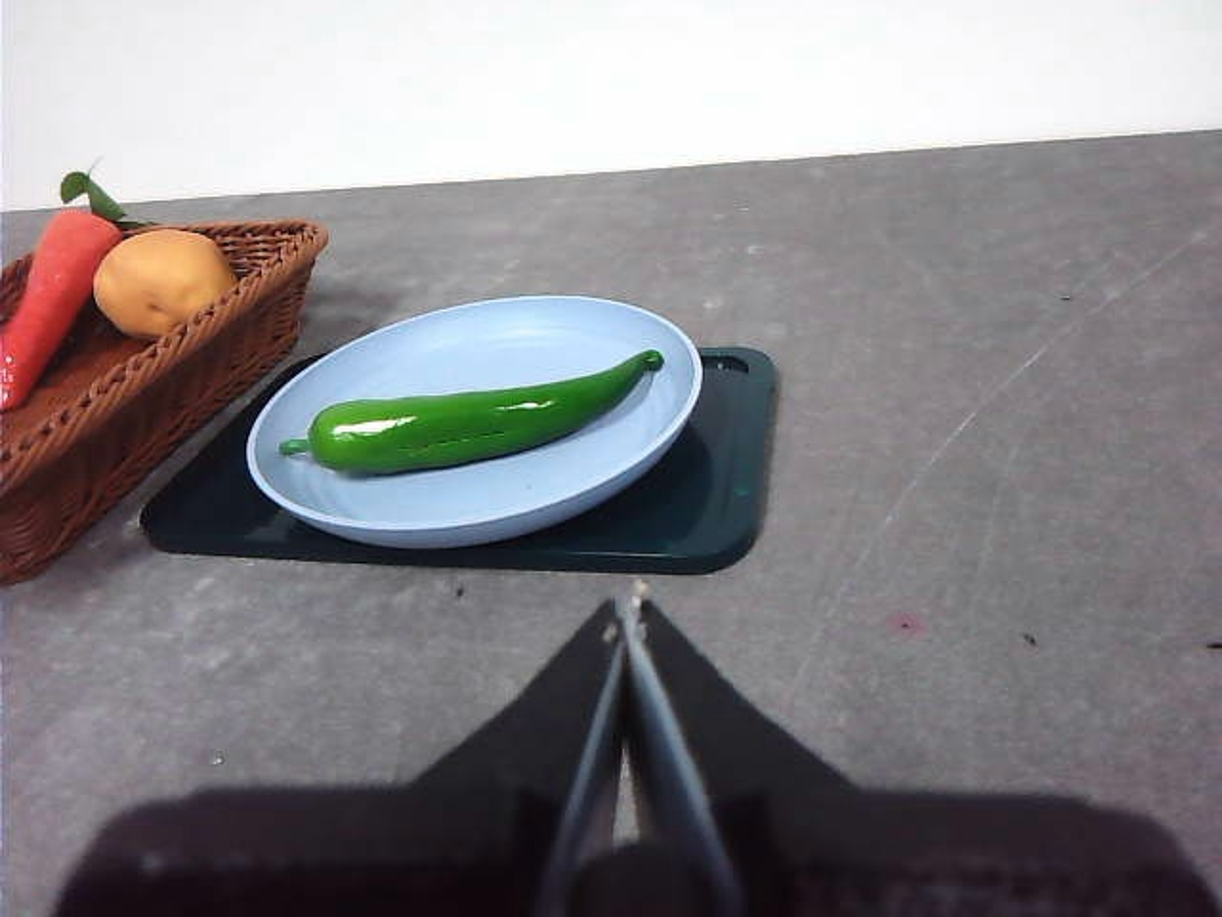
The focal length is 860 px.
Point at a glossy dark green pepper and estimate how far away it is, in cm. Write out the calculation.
Position in the image: (466, 421)
Edge pixels: (282, 453), (624, 395)
Apparent size = √((624 − 282)² + (453 − 395)²) = 347 px
Actual size ≈ 15.2 cm
Depth = focal length × actual size ÷ apparent size = 860 × 15.2 ÷ 347 = 37.7 cm
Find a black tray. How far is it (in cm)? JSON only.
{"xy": [718, 495], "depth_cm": 34.2}
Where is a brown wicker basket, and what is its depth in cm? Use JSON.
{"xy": [117, 411], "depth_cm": 36.7}
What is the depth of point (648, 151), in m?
0.70
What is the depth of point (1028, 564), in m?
0.29
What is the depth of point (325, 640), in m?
0.31
